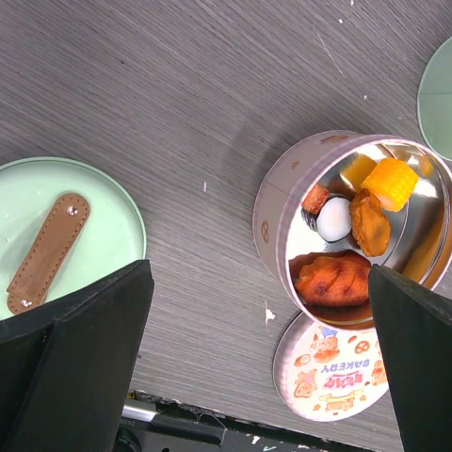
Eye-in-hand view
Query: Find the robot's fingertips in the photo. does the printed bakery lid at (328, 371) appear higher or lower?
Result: lower
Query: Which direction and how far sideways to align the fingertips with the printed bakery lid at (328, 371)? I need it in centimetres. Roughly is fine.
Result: 6 centimetres to the right
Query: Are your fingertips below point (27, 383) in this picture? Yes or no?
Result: no
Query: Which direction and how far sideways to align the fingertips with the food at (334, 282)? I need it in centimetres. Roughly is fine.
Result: 5 centimetres to the right
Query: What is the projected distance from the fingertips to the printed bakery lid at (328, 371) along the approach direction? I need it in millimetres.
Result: 27 millimetres
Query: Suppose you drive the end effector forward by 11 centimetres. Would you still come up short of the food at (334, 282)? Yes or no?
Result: no
